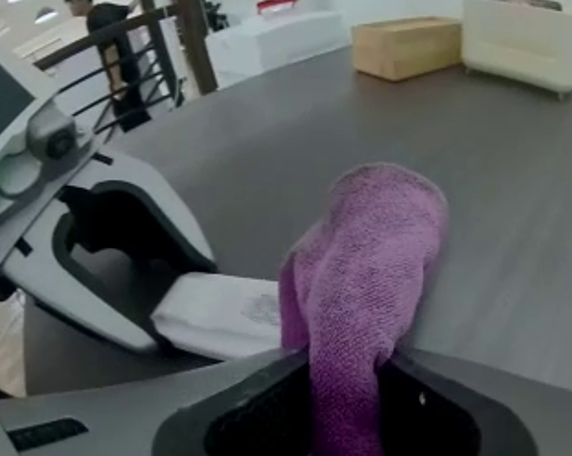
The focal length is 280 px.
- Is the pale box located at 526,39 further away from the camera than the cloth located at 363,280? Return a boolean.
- True
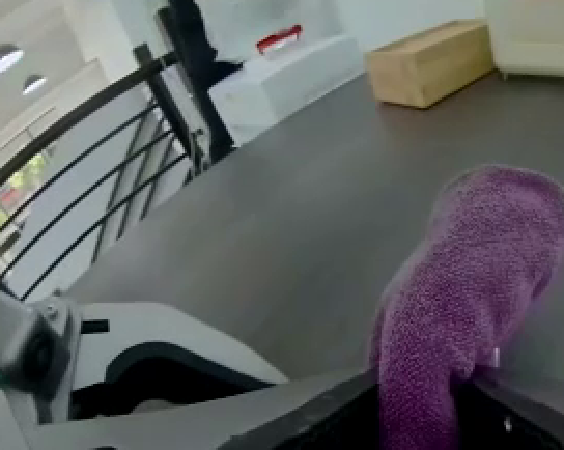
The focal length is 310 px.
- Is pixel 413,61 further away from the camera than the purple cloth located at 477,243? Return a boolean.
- True
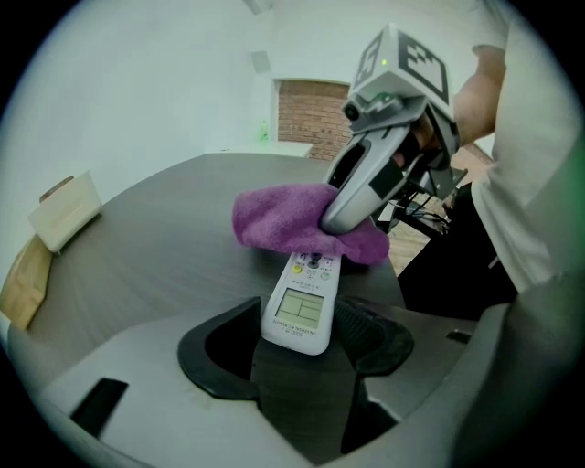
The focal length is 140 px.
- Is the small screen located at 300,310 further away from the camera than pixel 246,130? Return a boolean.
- False
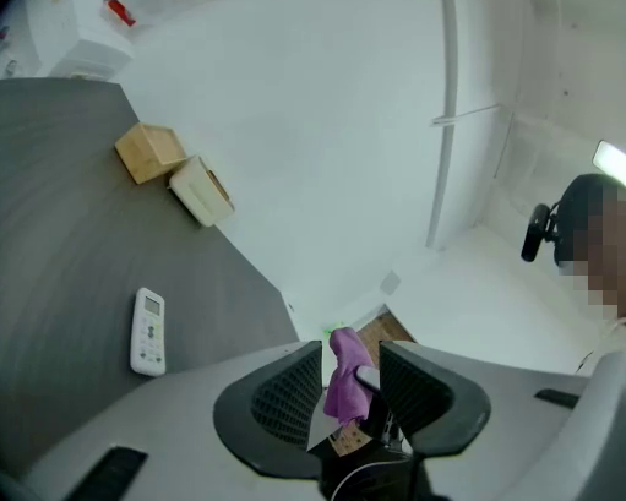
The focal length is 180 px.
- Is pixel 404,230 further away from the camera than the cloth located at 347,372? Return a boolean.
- True
